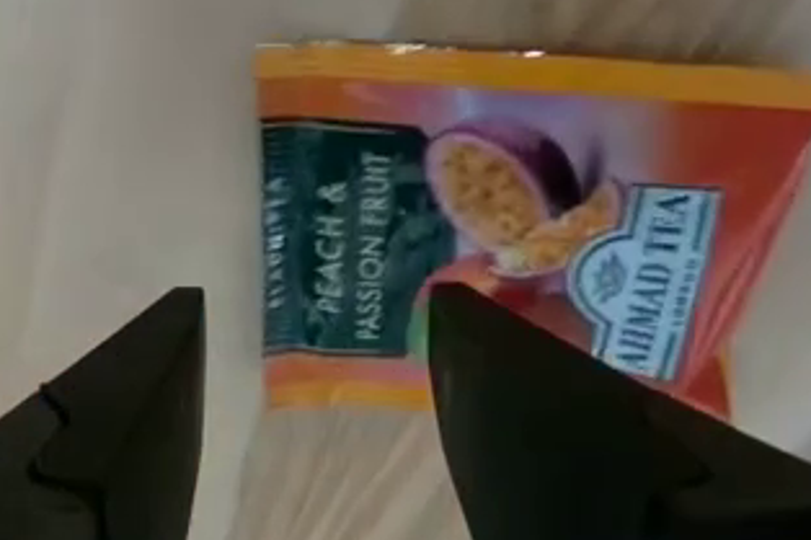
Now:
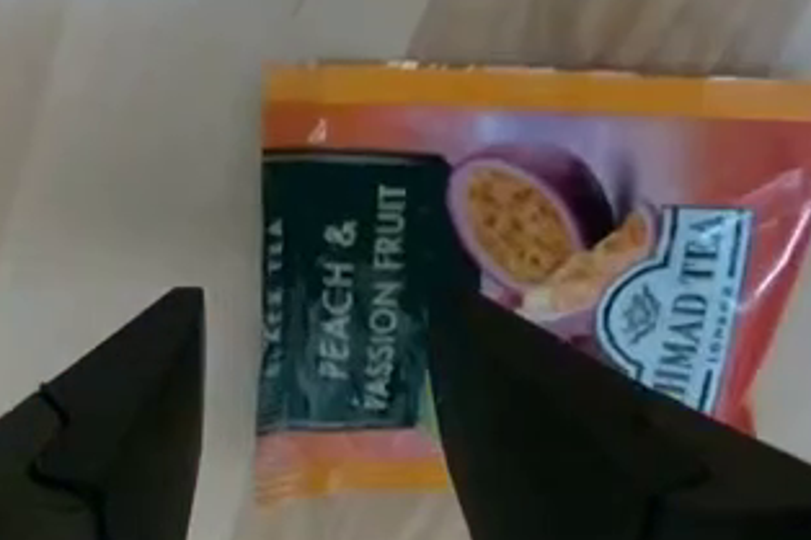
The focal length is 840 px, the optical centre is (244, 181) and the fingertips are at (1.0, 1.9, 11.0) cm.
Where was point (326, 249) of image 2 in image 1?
[319, 205]
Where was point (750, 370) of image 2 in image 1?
[716, 334]
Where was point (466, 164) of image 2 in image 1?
[442, 137]
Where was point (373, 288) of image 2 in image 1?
[361, 239]
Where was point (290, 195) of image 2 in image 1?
[285, 158]
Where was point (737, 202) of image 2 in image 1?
[706, 182]
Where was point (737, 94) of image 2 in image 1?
[711, 81]
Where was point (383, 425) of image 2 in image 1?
[377, 353]
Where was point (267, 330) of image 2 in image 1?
[269, 270]
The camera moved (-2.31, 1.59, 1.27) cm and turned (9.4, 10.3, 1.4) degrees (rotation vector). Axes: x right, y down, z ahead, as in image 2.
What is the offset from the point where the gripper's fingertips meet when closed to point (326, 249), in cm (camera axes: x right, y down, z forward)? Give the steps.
In image 1: (319, 205)
Lens distortion: small
Without the rotation = (319, 205) rotated by (-9.4, -10.3, -1.4) degrees = (170, 345)
Shift in x = 170 − 326 = -156 px
Pixels from centre = 170 − 244 = -74 px
Depth = (focal length × move right − pixels from centre × move ahead) ÷ shift = (840 × (-2.31) − (-74) × 1.27) ÷ (-156) = (-1940.4 − (-93.98)) ÷ (-156) = -1846.42 ÷ (-156) = 11.8 cm
Right of the camera = (x − centre x) × depth ÷ focal length = (326 − 244) × 11.8 ÷ 840 = 1.2 cm
Down from the camera = (y − centre y) × depth ÷ focal length = (249 − 181) × 11.8 ÷ 840 = 1.0 cm
Offset = (right, down, depth) − fingertips = (1.2, 1.0, 11.8) − (1.0, 1.9, 11.0) = (0.2, -0.9, 0.8) cm
Would the fingertips close on that exact spot? maybe
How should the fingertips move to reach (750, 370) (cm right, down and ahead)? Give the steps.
In image 1: (716, 334)
Lens distortion: small
Without the rotation = (716, 334) rotated by (-9.4, -10.3, -1.4) degrees = (553, 454)
Shift in x = 553 − 750 = -197 px
Pixels from centre = 553 − 244 = 309 px
Depth = (focal length × move right − pixels from centre × move ahead) ÷ shift = (840 × (-2.31) − 309 × 1.27) ÷ (-197) = (-1940.4 − 392.43) ÷ (-197) = -2332.83 ÷ (-197) = 11.8 cm
Right of the camera = (x − centre x) × depth ÷ focal length = (750 − 244) × 11.8 ÷ 840 = 7.1 cm
Down from the camera = (y − centre y) × depth ÷ focal length = (370 − 181) × 11.8 ÷ 840 = 2.7 cm
Offset = (right, down, depth) − fingertips = (7.1, 2.7, 11.8) − (1.0, 1.9, 11.0) = (6.1, 0.8, 0.8) cm
Would the fingertips close on that exact spot? no
